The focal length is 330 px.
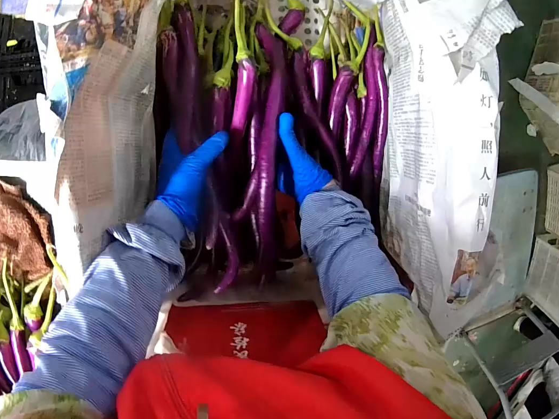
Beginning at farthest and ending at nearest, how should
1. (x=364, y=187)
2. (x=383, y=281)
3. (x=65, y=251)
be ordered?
1. (x=364, y=187)
2. (x=383, y=281)
3. (x=65, y=251)

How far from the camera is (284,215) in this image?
23.52 inches

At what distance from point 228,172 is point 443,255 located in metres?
0.30

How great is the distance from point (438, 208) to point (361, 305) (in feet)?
0.43

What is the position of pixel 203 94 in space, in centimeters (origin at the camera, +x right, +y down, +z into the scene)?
(-10.4, -16.6, 44.5)

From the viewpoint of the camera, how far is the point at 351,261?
392 millimetres

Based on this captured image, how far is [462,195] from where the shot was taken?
0.963ft

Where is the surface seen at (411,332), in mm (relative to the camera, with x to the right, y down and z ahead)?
(127, 110, 273)

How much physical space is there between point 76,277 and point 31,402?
15.5cm

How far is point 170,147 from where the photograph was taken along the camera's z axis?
41.0 centimetres

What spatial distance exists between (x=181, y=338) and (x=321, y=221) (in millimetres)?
242

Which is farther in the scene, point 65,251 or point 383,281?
point 383,281

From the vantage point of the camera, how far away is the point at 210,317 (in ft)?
1.51

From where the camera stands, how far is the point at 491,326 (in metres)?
1.47

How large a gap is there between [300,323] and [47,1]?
498mm

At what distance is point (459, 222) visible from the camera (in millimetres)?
301

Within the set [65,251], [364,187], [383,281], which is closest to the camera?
[65,251]

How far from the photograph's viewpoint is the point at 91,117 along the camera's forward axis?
10.80 inches

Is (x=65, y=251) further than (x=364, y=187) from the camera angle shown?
No

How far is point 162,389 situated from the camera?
213mm

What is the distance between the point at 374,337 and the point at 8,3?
0.44m

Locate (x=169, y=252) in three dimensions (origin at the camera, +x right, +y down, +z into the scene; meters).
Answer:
(-0.111, 0.045, 0.320)
